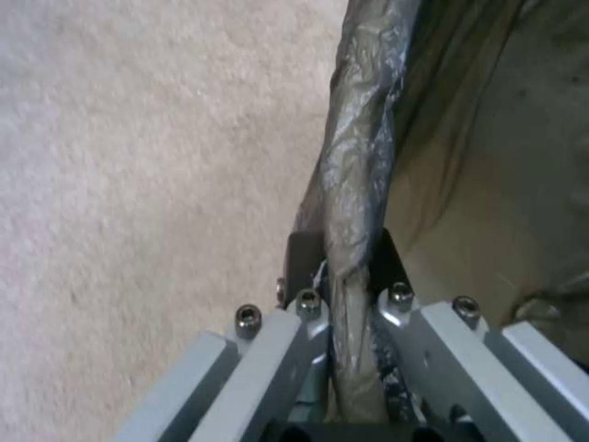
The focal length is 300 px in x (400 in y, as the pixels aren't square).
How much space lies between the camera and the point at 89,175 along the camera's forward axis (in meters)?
0.300

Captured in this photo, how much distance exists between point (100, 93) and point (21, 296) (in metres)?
0.168

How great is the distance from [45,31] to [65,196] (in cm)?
15.1

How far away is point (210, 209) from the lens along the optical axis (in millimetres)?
320

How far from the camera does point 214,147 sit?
340 mm

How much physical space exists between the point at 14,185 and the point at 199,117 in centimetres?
17.9

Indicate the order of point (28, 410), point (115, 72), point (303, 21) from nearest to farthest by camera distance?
point (28, 410)
point (115, 72)
point (303, 21)

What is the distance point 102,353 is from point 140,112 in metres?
0.190

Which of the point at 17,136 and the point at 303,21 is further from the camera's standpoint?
the point at 303,21

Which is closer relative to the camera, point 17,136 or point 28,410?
point 28,410

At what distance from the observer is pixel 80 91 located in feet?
1.042

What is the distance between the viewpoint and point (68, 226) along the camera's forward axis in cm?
28.6

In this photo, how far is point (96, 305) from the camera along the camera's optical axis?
276 millimetres

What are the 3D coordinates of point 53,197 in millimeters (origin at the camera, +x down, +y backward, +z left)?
(-18, -287, 234)

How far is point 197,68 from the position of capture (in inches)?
14.23

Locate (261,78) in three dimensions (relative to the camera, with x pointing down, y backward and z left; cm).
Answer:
(-13.7, -37.9, 4.3)

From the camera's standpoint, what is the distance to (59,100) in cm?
30.9

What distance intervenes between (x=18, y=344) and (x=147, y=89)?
220 millimetres

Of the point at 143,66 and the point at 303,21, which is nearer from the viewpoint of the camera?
the point at 143,66

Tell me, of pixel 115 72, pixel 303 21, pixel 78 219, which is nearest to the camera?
pixel 78 219

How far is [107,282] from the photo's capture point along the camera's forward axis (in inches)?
11.14

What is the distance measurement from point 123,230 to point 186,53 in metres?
0.177

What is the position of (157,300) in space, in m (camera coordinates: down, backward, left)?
(0.055, -0.286, 0.132)
